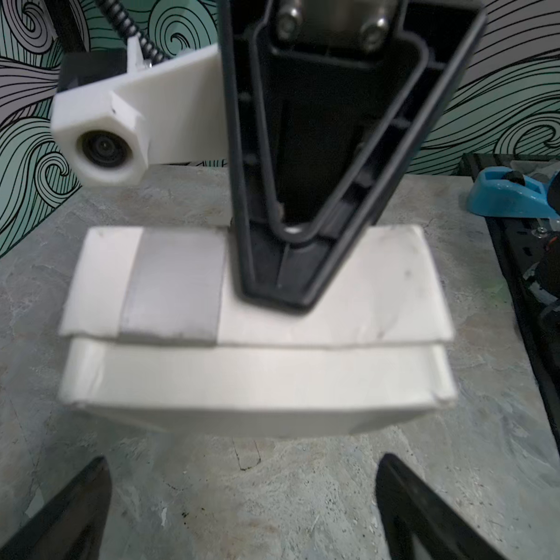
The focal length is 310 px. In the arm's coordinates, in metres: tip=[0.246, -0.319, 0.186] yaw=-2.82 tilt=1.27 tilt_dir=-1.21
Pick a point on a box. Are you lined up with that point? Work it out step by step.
Box: at (257, 383)
Spot straight below the gripper: (243, 463)
Error right in the picture ≈ 0.010 m
Error up in the picture ≈ -0.002 m
Picture right, in the arm's axes = (cos(yaw), sin(yaw)) = (cos(-2.82), sin(-2.82)) = (-0.949, -0.316)
Picture up, in the arm's axes = (-sin(yaw), cos(yaw)) = (0.316, -0.949)
Move = error right × picture right + error up × picture up = 0.010 × (-0.949, -0.316) + (-0.002) × (0.316, -0.949) = (-0.010, -0.001) m
Goal = tip + move = (0.246, -0.319) + (-0.010, -0.001) = (0.236, -0.320) m
Distance to move = √((-0.010)² + (-0.001)²) = 0.010 m
Lined up (within 0.02 m)? 0.010 < 0.02, so yes
